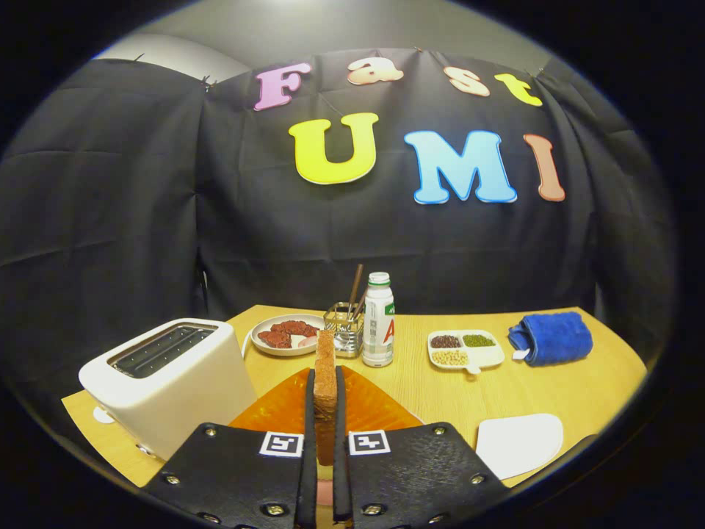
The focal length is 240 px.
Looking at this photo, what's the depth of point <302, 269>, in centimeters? Approx. 81.6 cm.
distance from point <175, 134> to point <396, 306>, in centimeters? Approx. 121.6 cm.
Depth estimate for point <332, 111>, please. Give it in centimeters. Approx. 72.3 cm.
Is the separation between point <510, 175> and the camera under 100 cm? Yes.
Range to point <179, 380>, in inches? Approx. 6.2 in.
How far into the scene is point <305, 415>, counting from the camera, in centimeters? Approx. 7.9 cm.
